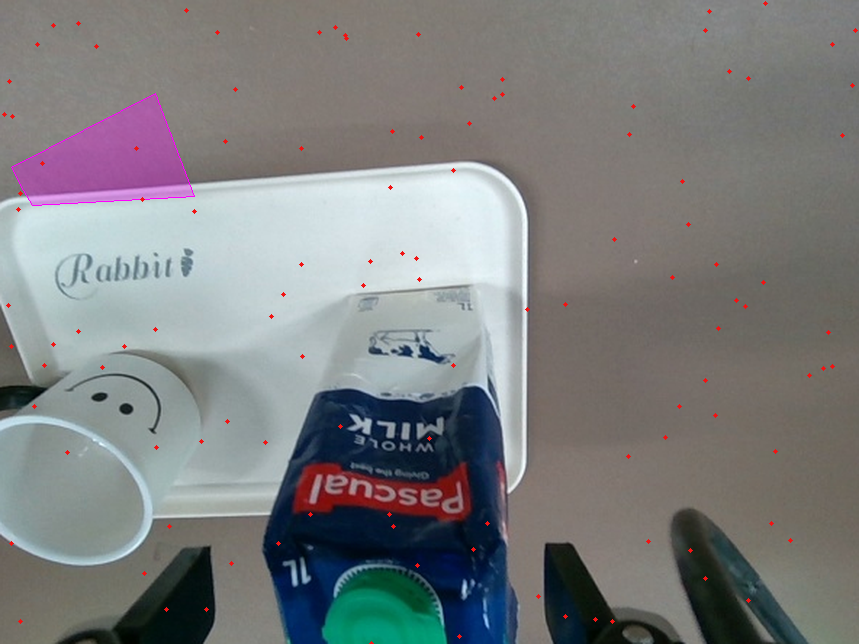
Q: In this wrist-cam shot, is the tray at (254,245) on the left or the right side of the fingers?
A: Left
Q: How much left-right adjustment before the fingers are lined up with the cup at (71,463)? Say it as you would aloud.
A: Eighteen centimetres to the left
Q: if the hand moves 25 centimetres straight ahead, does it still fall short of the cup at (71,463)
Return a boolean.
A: False
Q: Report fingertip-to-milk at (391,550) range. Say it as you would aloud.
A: One centimetre
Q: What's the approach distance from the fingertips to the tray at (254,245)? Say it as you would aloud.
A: Seventeen centimetres
